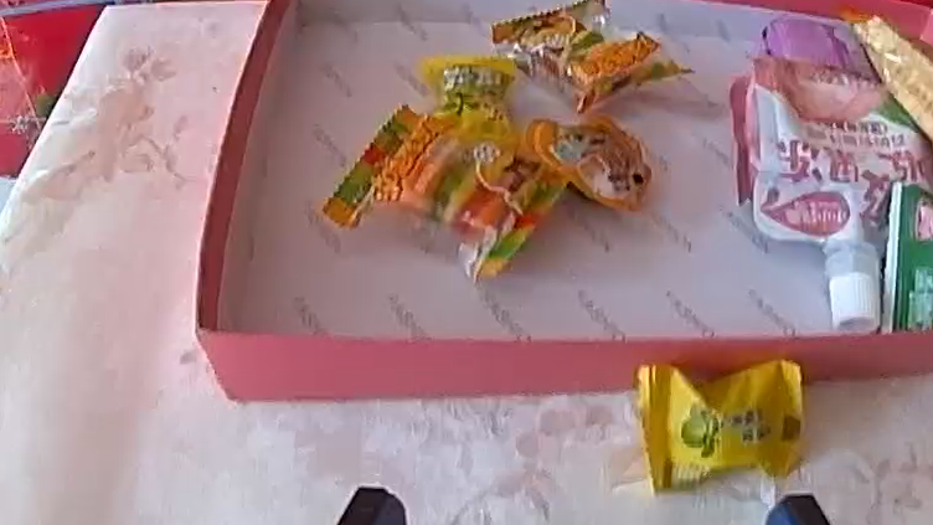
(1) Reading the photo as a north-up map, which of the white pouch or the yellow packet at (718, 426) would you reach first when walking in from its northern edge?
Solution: the white pouch
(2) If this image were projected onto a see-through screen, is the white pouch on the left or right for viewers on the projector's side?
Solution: right
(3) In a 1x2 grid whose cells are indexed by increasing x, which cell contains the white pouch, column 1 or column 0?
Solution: column 1
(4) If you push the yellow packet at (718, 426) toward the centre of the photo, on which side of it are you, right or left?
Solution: right
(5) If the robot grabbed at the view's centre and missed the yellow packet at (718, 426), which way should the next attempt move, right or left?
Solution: right
